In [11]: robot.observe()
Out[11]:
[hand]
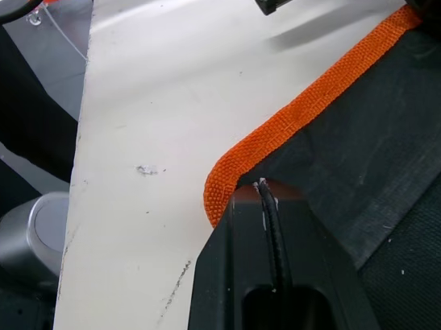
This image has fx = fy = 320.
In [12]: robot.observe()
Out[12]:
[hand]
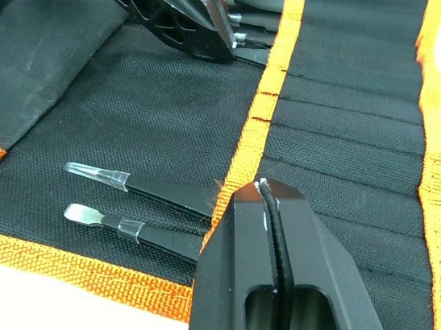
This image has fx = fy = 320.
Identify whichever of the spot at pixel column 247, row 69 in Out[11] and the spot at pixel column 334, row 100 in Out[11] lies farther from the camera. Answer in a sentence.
The spot at pixel column 247, row 69 in Out[11] is the farther one.
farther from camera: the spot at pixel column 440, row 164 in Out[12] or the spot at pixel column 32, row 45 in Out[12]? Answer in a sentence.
My answer is the spot at pixel column 32, row 45 in Out[12].
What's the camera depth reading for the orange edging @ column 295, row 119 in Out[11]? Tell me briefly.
11.5 centimeters.
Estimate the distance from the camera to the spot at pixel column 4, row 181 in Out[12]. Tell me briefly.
Maybe 11.9 centimeters.
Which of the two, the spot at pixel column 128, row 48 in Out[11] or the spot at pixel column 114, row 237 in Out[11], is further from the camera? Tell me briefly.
The spot at pixel column 128, row 48 in Out[11].
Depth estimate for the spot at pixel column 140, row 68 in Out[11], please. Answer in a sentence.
The depth is 17.8 centimeters.
